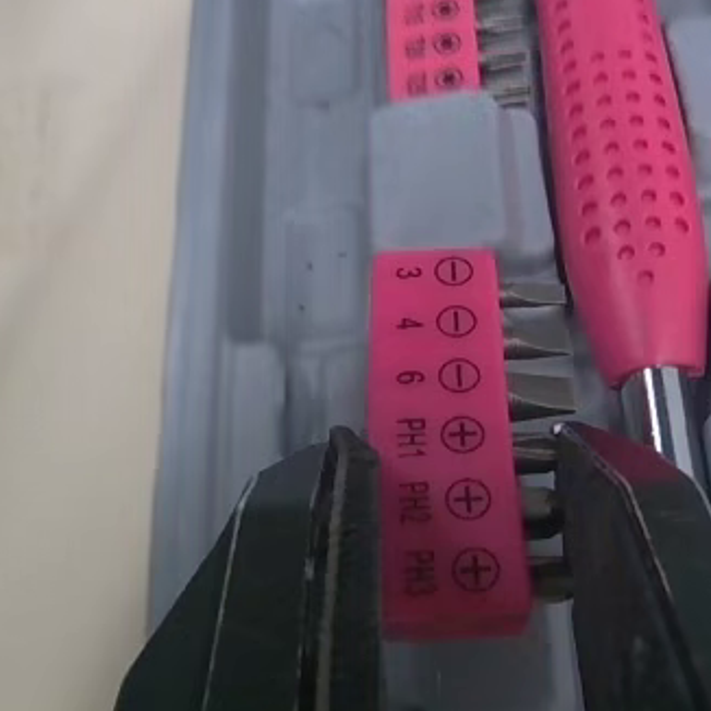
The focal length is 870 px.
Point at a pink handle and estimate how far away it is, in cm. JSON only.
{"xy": [618, 123], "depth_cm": 13.3}
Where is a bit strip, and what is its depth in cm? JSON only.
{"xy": [437, 352], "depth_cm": 12.3}
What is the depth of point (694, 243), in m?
0.127
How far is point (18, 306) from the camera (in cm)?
16.5
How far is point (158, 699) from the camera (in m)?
0.060
